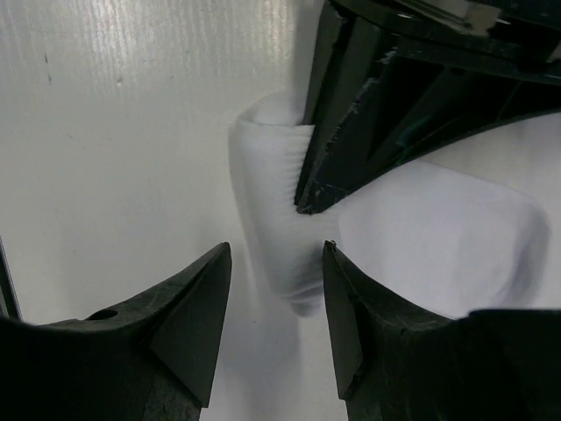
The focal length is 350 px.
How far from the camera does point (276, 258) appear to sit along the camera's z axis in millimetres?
169

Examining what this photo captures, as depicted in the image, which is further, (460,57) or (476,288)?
(476,288)

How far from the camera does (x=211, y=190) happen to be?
166 mm

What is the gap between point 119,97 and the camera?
14.9cm

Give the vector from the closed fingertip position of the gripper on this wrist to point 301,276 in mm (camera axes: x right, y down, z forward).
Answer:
(12, 16, 24)

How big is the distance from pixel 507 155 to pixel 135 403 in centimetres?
21.3

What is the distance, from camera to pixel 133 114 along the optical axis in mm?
151

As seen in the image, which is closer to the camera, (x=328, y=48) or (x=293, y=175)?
(x=328, y=48)

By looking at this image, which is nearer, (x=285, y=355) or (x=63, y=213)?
(x=63, y=213)

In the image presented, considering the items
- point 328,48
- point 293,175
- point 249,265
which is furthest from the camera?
point 249,265

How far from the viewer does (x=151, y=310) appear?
0.261ft

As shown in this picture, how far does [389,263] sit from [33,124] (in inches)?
7.33

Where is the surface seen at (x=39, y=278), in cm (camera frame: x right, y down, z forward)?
(-11.7, 3.3, 16.0)

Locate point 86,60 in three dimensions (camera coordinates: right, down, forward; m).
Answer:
(-0.084, -0.062, 0.143)

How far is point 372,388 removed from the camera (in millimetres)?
65

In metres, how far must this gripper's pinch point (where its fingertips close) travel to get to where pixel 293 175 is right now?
0.034

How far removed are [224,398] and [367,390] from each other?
15.7 centimetres

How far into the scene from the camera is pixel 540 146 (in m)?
0.198

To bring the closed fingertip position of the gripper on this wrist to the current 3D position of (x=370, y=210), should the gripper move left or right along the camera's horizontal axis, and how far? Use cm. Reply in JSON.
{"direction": "right", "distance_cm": 5.0}

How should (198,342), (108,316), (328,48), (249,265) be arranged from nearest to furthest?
(108,316) → (198,342) → (328,48) → (249,265)

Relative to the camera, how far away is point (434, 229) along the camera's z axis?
196mm

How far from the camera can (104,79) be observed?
14.6cm

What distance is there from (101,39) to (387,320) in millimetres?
153

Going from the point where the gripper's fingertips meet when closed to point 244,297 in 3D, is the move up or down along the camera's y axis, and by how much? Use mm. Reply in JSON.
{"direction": "down", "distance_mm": 29}

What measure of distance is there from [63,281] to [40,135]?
0.068 meters

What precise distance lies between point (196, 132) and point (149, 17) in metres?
0.051

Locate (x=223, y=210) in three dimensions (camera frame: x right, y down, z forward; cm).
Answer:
(-3.1, 0.1, 17.0)
